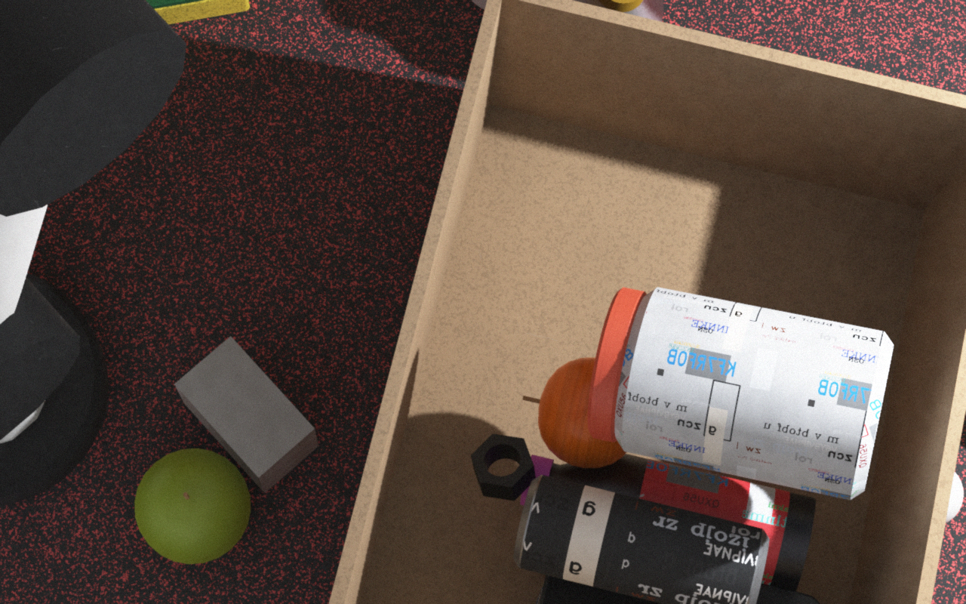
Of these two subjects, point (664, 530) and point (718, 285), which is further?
point (718, 285)

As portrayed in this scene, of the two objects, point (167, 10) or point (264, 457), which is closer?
point (264, 457)

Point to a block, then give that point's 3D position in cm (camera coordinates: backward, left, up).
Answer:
(247, 414), at (-112.1, 13.7, -6.5)

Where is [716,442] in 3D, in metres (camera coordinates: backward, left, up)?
(-0.990, -0.120, -0.072)

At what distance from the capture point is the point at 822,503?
1.174 m

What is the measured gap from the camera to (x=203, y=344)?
3.893 ft

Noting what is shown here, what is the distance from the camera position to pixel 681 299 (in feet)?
3.319

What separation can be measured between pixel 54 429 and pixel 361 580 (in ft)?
0.669

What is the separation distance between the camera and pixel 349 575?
3.230 feet

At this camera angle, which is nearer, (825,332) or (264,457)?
(825,332)

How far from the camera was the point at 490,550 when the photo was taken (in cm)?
115.8

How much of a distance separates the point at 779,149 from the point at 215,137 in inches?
13.91

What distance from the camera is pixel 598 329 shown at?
119.7 cm

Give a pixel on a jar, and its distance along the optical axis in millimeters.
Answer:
(739,389), 978 millimeters

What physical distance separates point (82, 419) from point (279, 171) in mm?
203

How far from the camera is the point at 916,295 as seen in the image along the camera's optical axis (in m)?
1.185

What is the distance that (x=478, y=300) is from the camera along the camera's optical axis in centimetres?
119.8

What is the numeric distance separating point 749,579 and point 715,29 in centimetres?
39.3

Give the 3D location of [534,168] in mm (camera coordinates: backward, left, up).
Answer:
(-1222, -33, 84)
